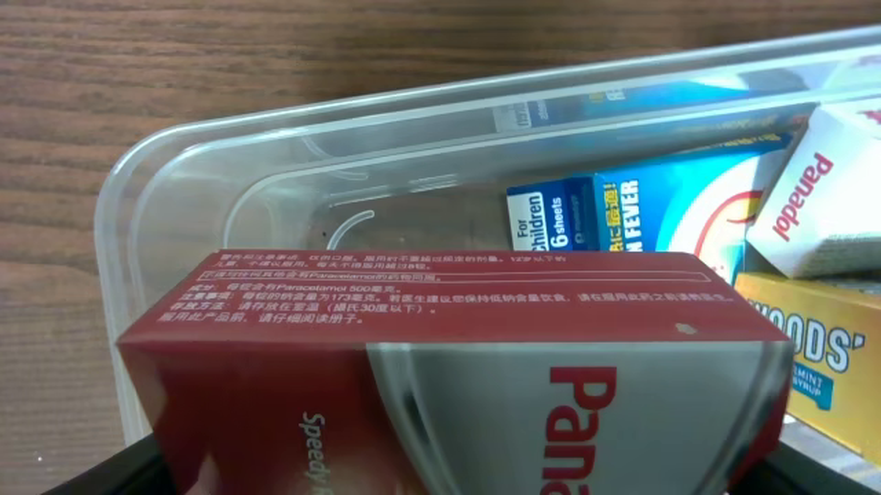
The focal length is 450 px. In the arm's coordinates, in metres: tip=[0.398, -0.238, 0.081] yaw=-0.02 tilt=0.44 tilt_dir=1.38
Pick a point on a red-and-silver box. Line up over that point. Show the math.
Red-and-silver box: at (454, 385)
Where the gripper would land: (439, 406)
Error right in the image ≈ -0.001 m
Error up in the image ≈ 0.016 m
Image right, in the arm's axes = (cos(yaw), sin(yaw)) = (cos(-0.02), sin(-0.02)) = (1.000, -0.020)
Image up, in the arm's axes = (-sin(yaw), cos(yaw)) = (0.020, 1.000)
Move = error right * image right + error up * image up = -0.001 * (1.000, -0.020) + 0.016 * (0.020, 1.000) = (-0.001, 0.016) m
Target = tip + move = (0.398, -0.238) + (-0.001, 0.016) = (0.397, -0.222) m
Distance to move = sqrt((-0.001)^2 + 0.016^2) = 0.016 m
Already lined up (within 0.02 m)? 0.016 < 0.02, so yes
